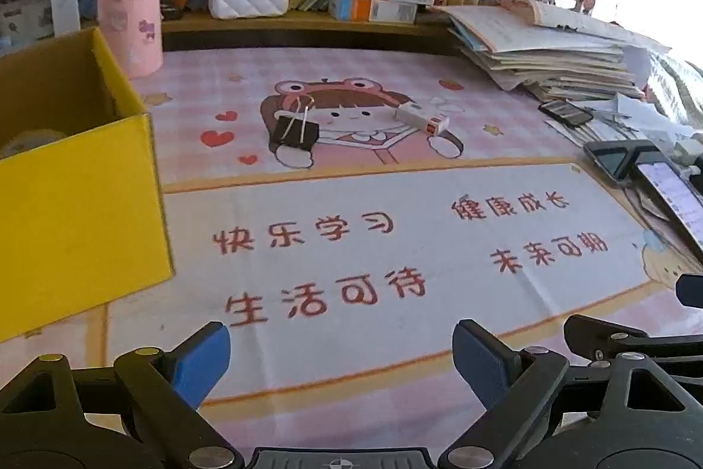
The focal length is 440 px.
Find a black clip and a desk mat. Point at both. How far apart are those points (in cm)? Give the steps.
Black clip: at (294, 132), depth ≈ 41.4 cm
Desk mat: at (341, 180), depth ≈ 38.0 cm
Offset in the image plane ≈ 6.7 cm
Depth offset = 41.4 − 38.0 = 3.4 cm
Straight-line distance = √(offset in the image plane² + depth offset²) = √(6.7² + 3.4²) = 7.5 cm
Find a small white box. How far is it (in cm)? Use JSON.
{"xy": [422, 119], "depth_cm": 46.9}
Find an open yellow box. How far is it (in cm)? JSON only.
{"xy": [16, 216], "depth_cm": 17.6}
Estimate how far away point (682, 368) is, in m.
0.10
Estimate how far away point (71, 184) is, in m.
0.19
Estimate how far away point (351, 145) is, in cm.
42.9
